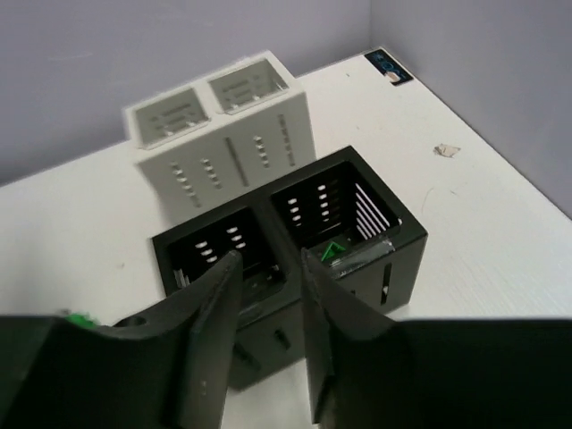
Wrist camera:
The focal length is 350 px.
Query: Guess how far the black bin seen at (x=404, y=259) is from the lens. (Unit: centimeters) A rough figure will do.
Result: 26 centimeters
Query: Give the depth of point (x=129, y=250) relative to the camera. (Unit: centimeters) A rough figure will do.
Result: 45 centimeters
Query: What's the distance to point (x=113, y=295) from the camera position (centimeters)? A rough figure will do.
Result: 41 centimeters
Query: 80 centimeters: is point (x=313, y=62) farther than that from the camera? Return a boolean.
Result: False
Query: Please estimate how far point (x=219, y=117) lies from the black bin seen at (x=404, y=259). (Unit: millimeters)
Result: 230 millimeters
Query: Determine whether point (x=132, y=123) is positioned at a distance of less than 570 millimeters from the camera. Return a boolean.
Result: True
